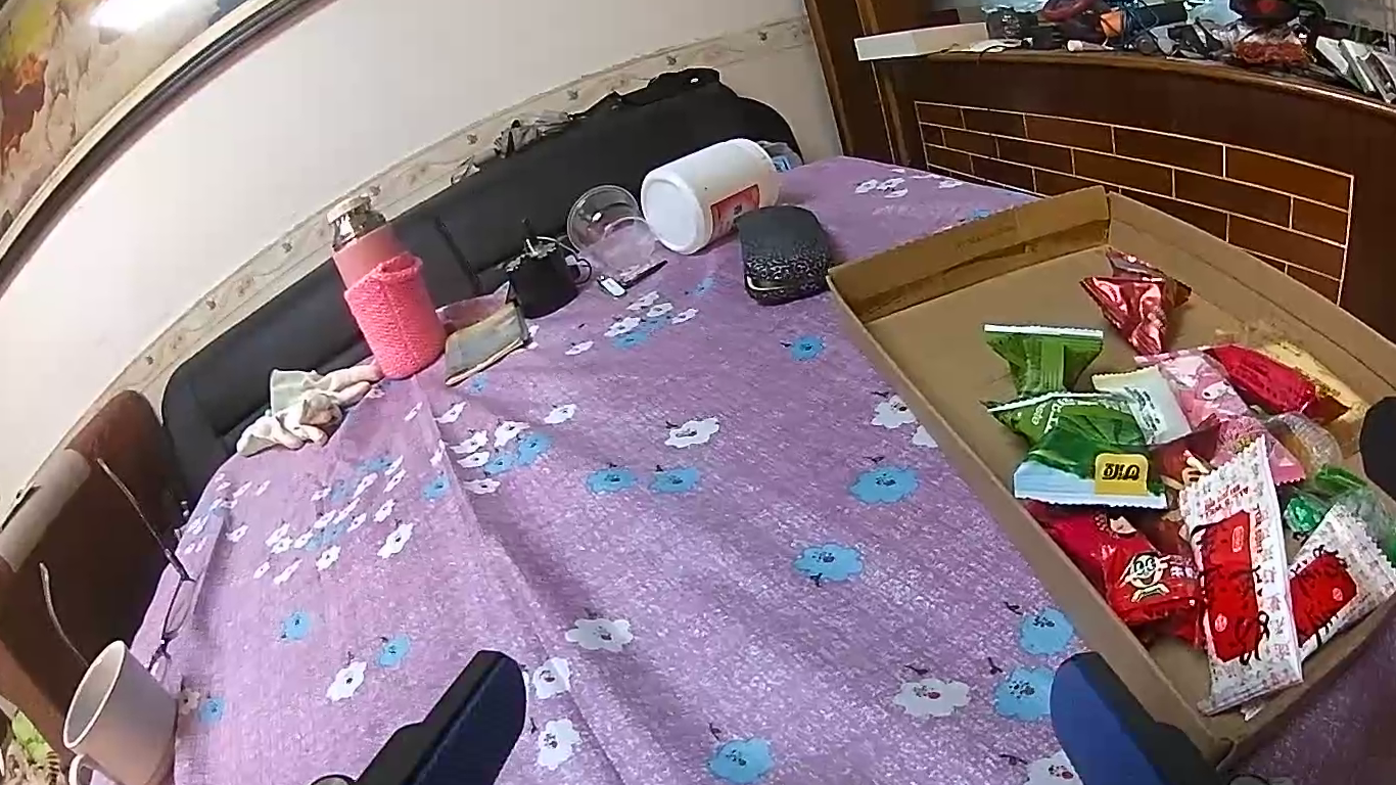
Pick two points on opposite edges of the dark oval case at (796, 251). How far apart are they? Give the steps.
Physical size ≈ 6.4 cm
Endpoints: (740, 260), (834, 246)
Size in pixels = sqrt((834 - 740)^2 + (260 - 246)^2) = 95 px
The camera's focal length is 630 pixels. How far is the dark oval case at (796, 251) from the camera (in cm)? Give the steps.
Depth = focal length * physical size / size in pixels = 630 * 6.4 / 95 = 42.4 cm
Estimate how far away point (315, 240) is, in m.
1.257
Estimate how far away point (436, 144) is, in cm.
131.8
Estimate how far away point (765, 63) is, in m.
1.600
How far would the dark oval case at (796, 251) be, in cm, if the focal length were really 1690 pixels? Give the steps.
Depth = focal length * physical size / size in pixels = 1690 * 6.4 / 95 = 113.9 cm
